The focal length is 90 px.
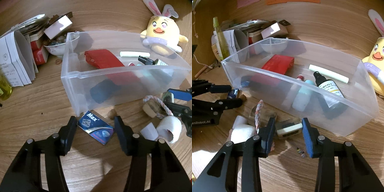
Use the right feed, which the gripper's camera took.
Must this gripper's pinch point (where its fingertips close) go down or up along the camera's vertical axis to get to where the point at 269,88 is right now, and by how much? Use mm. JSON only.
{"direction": "up", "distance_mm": 50}

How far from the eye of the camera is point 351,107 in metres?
0.071

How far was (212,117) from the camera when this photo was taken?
3.44 inches

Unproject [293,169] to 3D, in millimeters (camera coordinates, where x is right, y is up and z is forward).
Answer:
(8, -96, 90)

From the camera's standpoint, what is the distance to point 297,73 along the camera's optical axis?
0.227m

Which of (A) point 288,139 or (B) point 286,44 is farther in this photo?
(B) point 286,44

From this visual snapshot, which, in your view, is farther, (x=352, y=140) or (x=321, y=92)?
(x=352, y=140)

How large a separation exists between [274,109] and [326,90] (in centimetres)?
10.0

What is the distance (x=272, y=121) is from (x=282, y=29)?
29.9 centimetres

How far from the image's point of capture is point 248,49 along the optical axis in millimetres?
180

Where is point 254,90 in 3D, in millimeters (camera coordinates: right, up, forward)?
(-58, 9, 153)

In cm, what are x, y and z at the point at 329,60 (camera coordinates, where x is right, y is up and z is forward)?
(10.3, 8.9, 19.7)

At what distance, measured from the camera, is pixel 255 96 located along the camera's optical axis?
0.171 m

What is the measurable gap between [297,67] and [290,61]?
39 mm

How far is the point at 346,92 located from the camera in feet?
0.584

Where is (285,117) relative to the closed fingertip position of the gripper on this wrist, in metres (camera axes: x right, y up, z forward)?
(-0.005, 0.004, 0.017)

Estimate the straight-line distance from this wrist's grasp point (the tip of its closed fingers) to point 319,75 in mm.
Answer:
104

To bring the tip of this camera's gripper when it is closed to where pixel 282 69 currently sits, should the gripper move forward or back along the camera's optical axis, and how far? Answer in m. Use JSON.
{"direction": "forward", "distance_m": 0.062}

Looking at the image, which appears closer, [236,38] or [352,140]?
[352,140]

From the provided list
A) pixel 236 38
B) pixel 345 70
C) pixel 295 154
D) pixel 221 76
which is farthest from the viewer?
pixel 221 76

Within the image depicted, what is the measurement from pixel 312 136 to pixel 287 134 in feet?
0.138

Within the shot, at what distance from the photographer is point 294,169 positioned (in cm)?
9.1

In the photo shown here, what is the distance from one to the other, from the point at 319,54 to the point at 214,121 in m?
0.249

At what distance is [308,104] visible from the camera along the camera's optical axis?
0.104 metres

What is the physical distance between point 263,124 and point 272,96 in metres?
0.044

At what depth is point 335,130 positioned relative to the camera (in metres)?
0.116

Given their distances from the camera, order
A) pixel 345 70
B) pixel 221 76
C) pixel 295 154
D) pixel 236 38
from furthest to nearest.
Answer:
pixel 221 76 → pixel 236 38 → pixel 345 70 → pixel 295 154
